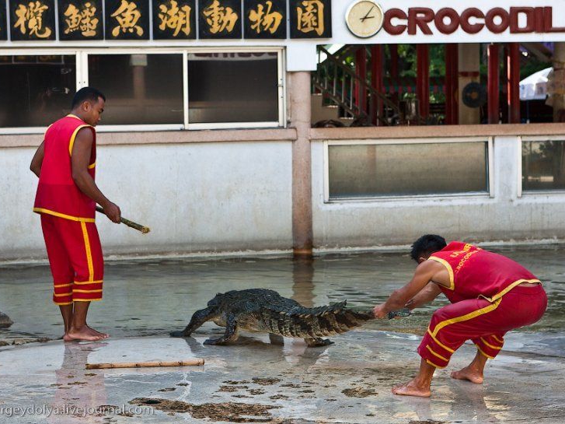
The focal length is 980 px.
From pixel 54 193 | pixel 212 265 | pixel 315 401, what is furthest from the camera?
pixel 212 265

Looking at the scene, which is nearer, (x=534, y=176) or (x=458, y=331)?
(x=458, y=331)

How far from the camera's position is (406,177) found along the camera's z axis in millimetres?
12603

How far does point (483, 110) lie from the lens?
25532mm

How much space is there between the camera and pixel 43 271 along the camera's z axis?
36.5 feet

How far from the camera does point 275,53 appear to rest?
39.7ft

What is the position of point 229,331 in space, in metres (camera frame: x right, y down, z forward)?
(-0.36, 0.82, 6.76)

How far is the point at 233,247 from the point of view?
1209 cm

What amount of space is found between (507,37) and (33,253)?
634cm

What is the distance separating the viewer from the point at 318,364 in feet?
20.0

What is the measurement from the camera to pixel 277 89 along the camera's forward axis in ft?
39.9

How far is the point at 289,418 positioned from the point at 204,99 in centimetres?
770

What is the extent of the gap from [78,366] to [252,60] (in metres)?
6.73

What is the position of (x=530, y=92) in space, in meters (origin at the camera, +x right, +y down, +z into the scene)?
(6.04, -2.90, 23.87)

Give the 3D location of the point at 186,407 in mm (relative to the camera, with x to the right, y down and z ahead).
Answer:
(-494, 1000, 5036)

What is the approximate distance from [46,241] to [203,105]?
209 inches

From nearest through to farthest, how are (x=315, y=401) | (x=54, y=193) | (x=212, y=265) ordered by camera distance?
(x=315, y=401), (x=54, y=193), (x=212, y=265)

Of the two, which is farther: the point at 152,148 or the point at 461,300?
the point at 152,148

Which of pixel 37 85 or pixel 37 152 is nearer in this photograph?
pixel 37 152

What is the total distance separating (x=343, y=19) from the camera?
38.9 feet

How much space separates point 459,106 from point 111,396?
16.0 metres

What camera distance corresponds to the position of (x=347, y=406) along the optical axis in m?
5.04
